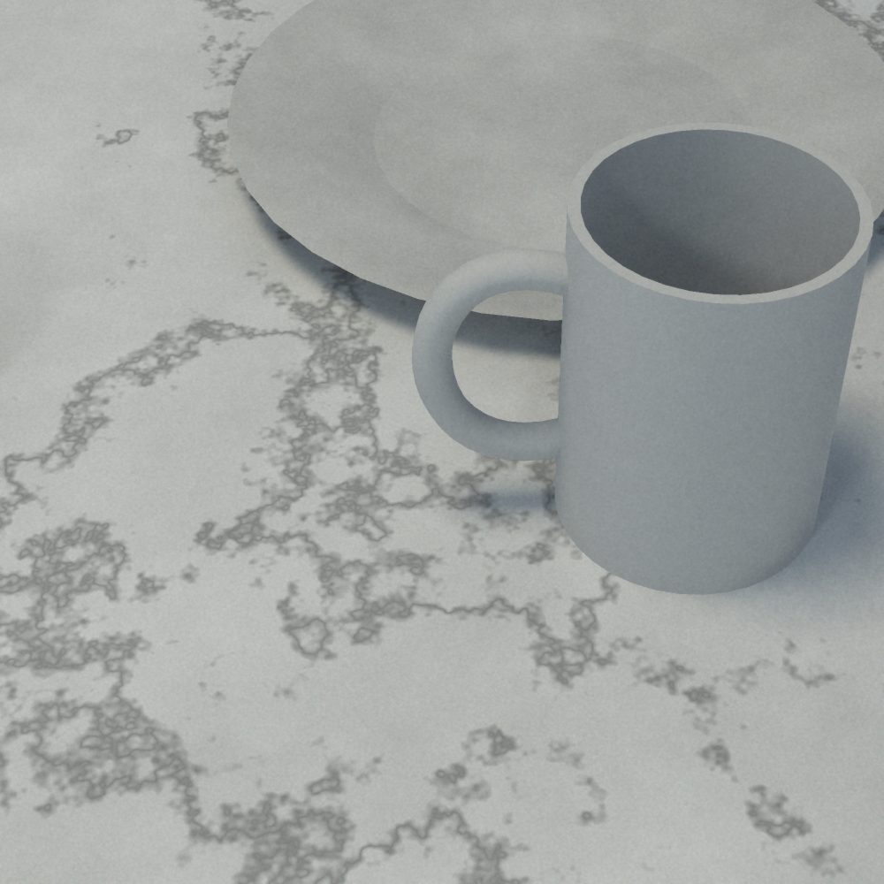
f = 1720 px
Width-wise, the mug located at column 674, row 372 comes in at 10.0 centimeters.
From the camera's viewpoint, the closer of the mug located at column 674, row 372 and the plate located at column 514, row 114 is the mug.
